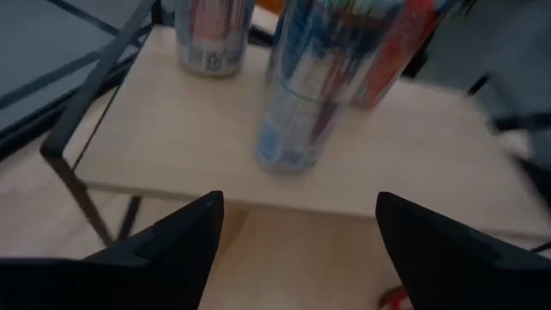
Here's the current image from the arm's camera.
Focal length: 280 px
> Say the move that gets the fingers lined up with the can @ (x=211, y=21).
Options: right 6.0 cm, down 8.0 cm | right 6.0 cm, up 8.0 cm | left 6.0 cm, down 8.0 cm | left 6.0 cm, up 8.0 cm
left 6.0 cm, up 8.0 cm
> With 30 cm more along my pointing direction, would I still be short of the can @ (x=211, y=21)?
Options: Yes | No
No
